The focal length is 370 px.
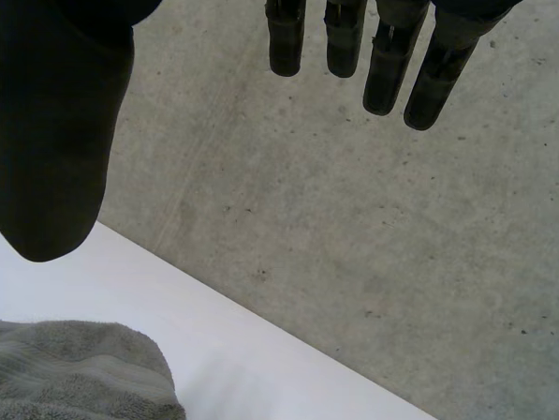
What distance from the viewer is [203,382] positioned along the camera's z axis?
0.455 metres

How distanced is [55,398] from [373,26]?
651 mm

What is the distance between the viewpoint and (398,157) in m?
0.627

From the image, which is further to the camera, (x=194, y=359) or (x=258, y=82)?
(x=258, y=82)

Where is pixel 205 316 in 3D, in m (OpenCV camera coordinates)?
(-0.120, 0.172, 0.596)

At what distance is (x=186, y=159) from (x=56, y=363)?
16.79 inches

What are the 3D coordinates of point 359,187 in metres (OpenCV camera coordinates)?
(0.138, -0.040, 0.643)

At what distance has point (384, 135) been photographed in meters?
0.628

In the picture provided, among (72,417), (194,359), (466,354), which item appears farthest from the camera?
(466,354)

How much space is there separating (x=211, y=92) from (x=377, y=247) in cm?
41.0

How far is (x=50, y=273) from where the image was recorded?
506mm

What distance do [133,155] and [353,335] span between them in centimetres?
53.6

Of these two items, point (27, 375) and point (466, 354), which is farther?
point (466, 354)

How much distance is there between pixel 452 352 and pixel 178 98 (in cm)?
67.0

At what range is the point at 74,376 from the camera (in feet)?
1.059

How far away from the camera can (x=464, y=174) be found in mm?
612

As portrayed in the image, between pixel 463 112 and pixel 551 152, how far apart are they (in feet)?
0.489

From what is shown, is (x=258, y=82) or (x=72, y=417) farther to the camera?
(x=258, y=82)

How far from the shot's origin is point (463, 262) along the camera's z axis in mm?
627

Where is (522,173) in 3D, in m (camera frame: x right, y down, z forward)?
(0.391, -0.058, 0.597)

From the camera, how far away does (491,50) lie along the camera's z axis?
1.920ft

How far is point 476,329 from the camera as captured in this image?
63.5 centimetres

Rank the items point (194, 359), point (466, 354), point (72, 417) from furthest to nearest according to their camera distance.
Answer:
point (466, 354)
point (194, 359)
point (72, 417)
